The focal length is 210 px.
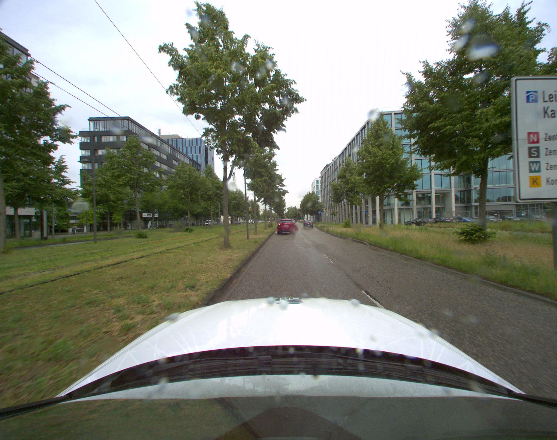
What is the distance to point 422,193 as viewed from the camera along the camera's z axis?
153 ft

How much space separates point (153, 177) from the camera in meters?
20.7

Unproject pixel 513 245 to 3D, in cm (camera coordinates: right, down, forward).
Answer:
(971, 110, 874)

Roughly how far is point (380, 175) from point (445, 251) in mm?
11667

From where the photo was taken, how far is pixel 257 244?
1174cm

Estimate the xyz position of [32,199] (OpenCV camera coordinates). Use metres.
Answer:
(-25.84, -1.94, 21.60)

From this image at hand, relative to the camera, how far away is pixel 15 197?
65.7 feet

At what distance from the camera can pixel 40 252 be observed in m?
11.2

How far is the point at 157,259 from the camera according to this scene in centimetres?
833

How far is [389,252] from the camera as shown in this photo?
9.40 metres

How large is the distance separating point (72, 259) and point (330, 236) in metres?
16.5

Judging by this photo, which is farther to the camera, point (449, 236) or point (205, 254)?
point (449, 236)

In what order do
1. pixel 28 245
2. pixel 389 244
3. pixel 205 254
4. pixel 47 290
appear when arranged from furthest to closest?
1. pixel 28 245
2. pixel 389 244
3. pixel 205 254
4. pixel 47 290

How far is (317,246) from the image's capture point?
1172 centimetres

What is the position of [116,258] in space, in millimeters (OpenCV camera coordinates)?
(-6746, 1590, 8474)

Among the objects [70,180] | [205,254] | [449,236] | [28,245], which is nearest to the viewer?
[205,254]

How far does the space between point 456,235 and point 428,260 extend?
24.2 ft

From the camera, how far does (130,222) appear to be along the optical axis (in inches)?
2077

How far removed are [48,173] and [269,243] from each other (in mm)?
25144

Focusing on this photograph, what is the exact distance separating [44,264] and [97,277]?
4.03 metres

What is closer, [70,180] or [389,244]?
[389,244]

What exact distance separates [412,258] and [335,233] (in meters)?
12.6

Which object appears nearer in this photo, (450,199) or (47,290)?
(47,290)
